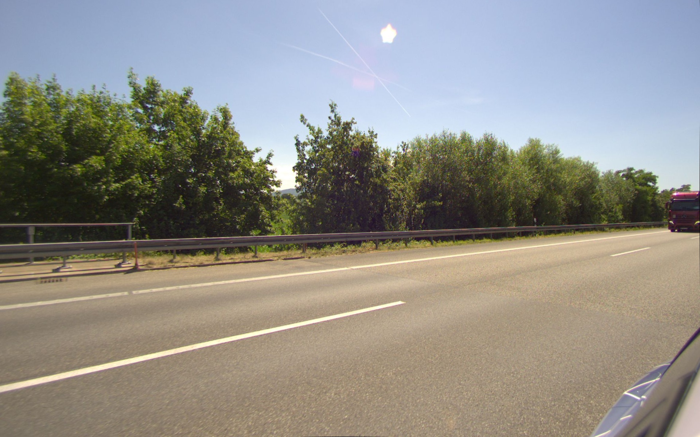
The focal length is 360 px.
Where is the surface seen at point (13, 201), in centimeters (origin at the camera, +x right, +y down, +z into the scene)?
(-1100, -40, 1199)

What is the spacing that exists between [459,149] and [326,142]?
11.3 m

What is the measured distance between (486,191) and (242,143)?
56.1 ft

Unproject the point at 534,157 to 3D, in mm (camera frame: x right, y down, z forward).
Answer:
(18294, -5287, 34940)

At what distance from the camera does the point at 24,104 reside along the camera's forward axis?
12.4m

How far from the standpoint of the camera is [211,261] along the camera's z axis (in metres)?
11.1

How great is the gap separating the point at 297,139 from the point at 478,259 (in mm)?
12662

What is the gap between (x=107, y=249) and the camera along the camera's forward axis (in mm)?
9694

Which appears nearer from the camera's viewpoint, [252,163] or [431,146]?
[252,163]

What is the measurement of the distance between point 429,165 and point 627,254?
43.8ft

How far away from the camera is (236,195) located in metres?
17.6

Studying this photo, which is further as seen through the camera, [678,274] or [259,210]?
[259,210]

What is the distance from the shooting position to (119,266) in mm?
9824

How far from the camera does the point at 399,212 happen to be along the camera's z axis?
22.6 metres

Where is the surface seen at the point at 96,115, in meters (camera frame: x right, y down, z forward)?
(-9.26, -3.53, 13.47)

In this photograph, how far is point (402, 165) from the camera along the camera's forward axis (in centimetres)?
2550

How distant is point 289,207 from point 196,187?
7.06 meters

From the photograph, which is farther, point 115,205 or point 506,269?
point 115,205

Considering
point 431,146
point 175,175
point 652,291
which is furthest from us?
point 431,146

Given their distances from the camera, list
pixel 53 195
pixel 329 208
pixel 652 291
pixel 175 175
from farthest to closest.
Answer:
pixel 329 208 > pixel 175 175 > pixel 53 195 > pixel 652 291

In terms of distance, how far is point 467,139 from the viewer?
91.3ft

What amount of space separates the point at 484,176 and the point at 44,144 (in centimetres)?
2341

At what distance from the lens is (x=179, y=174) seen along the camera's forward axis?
586 inches
